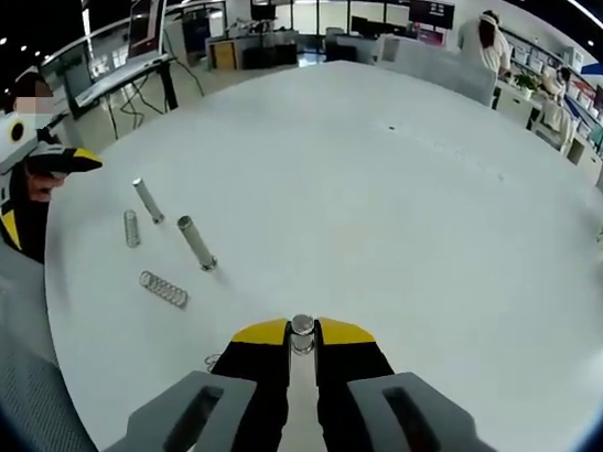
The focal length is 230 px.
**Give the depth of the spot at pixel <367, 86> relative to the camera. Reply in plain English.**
The depth is 56.9 centimeters.

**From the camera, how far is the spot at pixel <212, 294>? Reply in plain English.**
17.6 centimeters from the camera.

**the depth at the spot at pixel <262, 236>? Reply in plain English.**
It's 21.6 centimeters away.

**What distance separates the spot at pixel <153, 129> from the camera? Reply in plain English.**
I'd estimate 42.4 centimeters.

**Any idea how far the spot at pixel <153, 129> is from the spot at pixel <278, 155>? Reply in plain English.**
I'd say 35.0 centimeters.

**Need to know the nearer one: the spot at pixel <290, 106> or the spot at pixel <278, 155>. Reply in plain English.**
The nearer one is the spot at pixel <278, 155>.

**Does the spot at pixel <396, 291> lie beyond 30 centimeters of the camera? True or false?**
False

